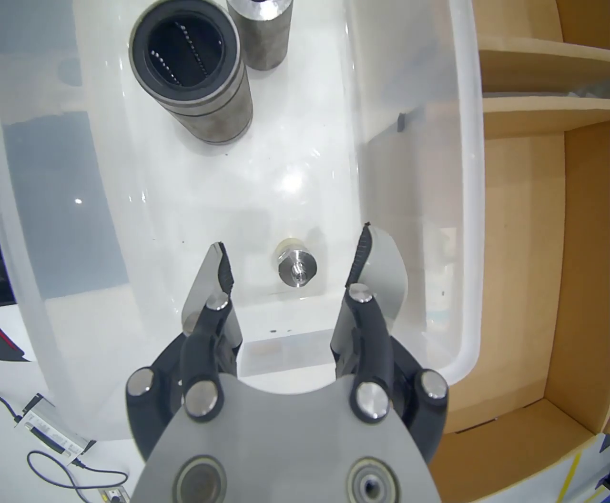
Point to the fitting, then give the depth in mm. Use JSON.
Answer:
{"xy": [296, 267], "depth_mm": 145}

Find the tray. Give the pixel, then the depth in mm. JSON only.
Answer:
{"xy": [410, 143], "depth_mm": 122}

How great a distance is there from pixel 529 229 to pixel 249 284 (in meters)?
0.268

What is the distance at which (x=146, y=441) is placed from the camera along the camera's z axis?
55 millimetres

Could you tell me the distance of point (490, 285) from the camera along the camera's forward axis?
0.207 meters

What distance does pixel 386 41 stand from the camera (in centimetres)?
12.5

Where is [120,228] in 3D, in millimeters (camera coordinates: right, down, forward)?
(-137, -9, 171)

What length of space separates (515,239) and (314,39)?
9.81 inches

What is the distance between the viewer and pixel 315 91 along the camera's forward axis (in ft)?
0.557

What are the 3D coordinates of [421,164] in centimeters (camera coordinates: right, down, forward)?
(6.4, -4.0, 11.5)

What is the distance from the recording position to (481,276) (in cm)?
9.7

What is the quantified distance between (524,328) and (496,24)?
11.55 inches

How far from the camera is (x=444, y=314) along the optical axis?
0.114 m

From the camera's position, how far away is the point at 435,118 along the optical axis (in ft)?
0.331

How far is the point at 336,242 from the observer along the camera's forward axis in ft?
0.622

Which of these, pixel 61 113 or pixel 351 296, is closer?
pixel 351 296

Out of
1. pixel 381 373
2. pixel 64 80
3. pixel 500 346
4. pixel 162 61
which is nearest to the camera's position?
pixel 381 373

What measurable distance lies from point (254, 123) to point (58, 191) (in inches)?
6.21

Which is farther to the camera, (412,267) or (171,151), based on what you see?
(171,151)
